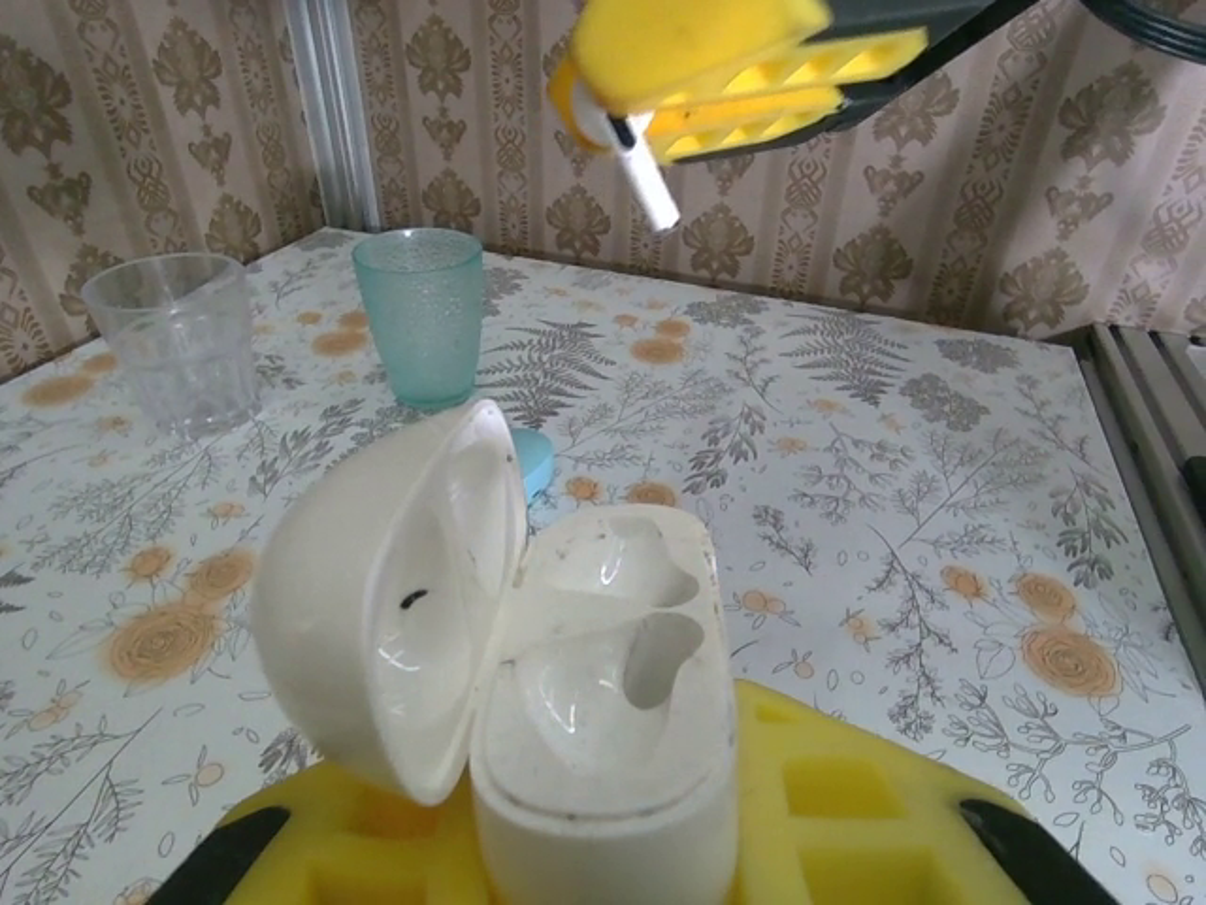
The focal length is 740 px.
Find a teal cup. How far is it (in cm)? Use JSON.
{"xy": [419, 312], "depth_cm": 42.8}
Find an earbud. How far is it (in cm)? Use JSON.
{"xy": [643, 172], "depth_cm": 13.4}
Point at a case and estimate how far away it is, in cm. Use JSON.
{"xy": [603, 715], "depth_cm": 5.7}
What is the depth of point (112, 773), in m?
0.27
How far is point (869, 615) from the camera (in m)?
0.34
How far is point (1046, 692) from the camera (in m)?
0.31
